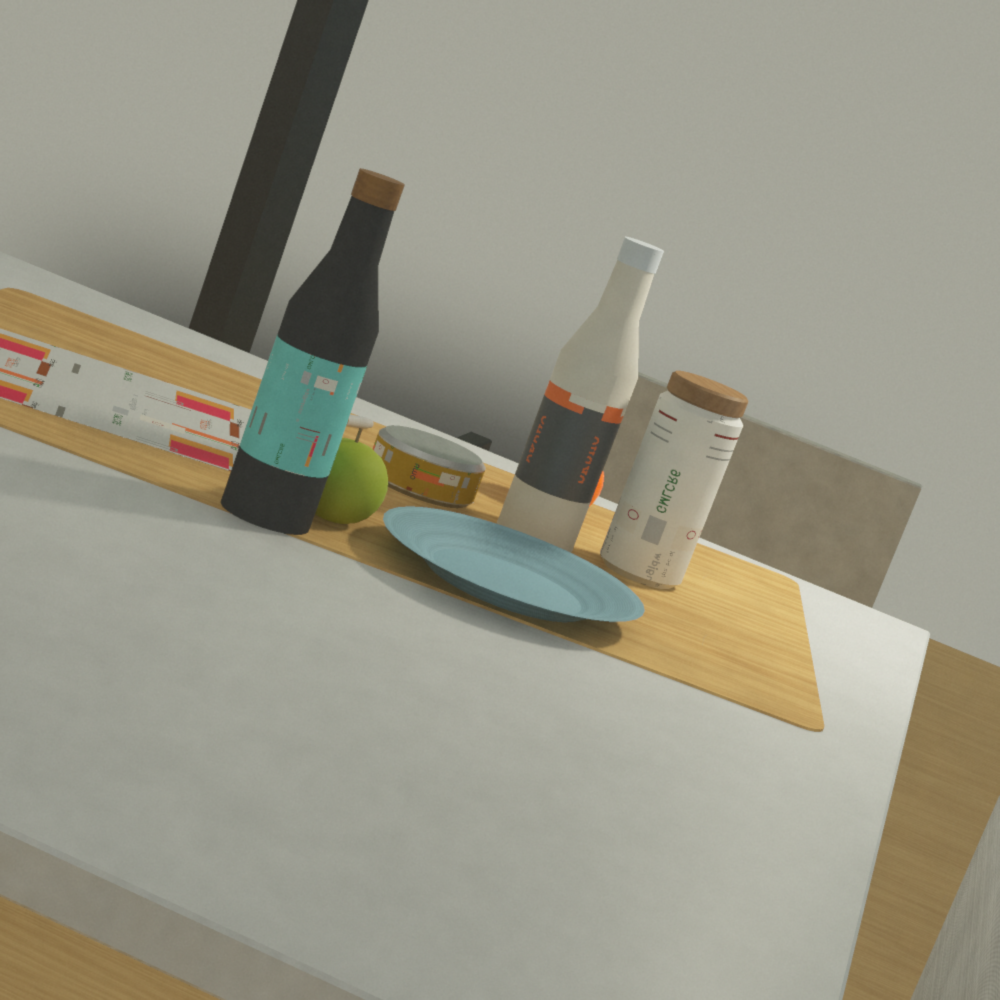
Q1. Which one is more distant from the lens: the can located at (429, 466) or the bottle located at (314, 371)?
[A] the can
[B] the bottle
A1. A

Q2. Say the depth of the plate located at (512, 567).
[A] 1.48 m
[B] 2.78 m
A2. A

Q3. Find which of the jar located at (674, 480) and the spot at pixel (842, 525) lies farther from the camera.
[A] the spot at pixel (842, 525)
[B] the jar located at (674, 480)
A3. A

Q4. Compare the depth of the spot at pixel (342, 503) and the spot at pixel (930, 769); which is closer to the camera?
[A] the spot at pixel (342, 503)
[B] the spot at pixel (930, 769)
A4. A

